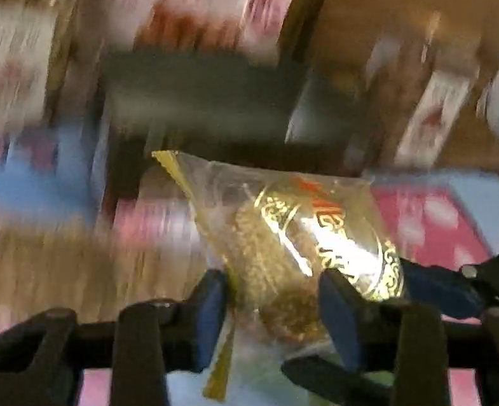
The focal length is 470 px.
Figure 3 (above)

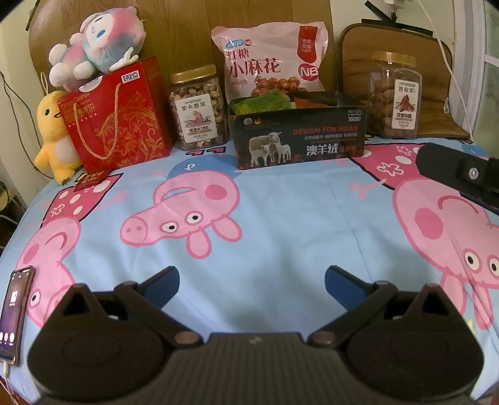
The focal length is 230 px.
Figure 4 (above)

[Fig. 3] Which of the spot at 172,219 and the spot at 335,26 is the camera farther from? the spot at 335,26
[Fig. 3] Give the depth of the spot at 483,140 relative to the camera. 64.3 cm
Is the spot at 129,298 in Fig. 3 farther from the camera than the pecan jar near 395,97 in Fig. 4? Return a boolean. false
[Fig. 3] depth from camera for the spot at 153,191 29.5 cm
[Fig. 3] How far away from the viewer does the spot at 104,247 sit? 26.3 cm
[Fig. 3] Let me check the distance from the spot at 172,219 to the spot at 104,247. 5.3 cm
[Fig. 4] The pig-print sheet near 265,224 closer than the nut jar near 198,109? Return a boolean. true
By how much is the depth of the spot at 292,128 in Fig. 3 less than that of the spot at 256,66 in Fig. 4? 5.3 cm
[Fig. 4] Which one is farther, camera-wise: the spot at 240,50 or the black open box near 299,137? the spot at 240,50
